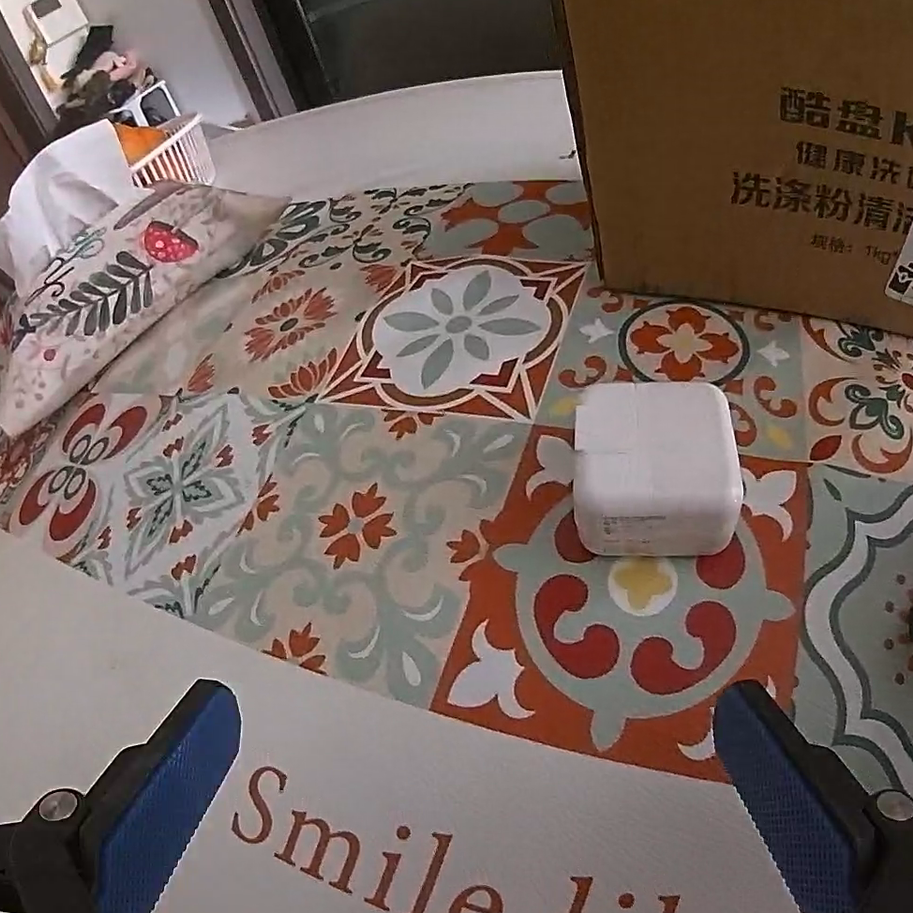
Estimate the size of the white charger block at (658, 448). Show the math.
True span: about 4.9 cm
Edge pixels: (658, 382), (658, 557)
Span in pixels = 557 - 382 = 175 px
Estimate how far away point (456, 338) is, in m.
0.231
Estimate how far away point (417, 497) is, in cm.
19.1
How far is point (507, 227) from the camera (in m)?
0.275
